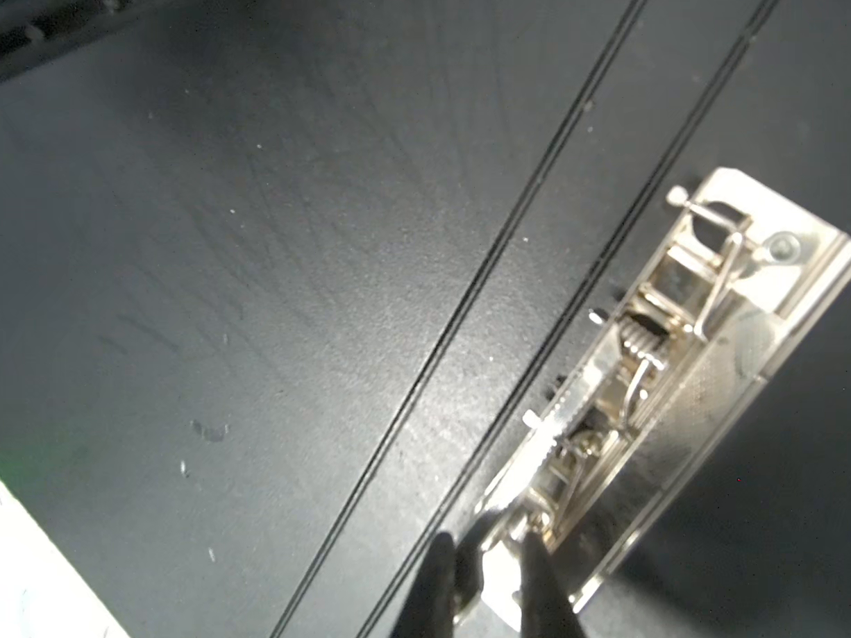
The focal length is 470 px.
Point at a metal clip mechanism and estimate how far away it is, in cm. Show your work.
Location: (752, 264)
Endpoints: (463, 606), (787, 200)
Span in pixels = sqrt((787 - 463)^2 + (606 - 200)^2) = 519 px
Physical span ≈ 9.8 cm
Distance = focal length * physical span / span in pixels = 470 * 9.8 / 519 = 8.9 cm
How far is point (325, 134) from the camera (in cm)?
11.4
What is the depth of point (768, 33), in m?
0.082
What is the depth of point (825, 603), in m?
0.086
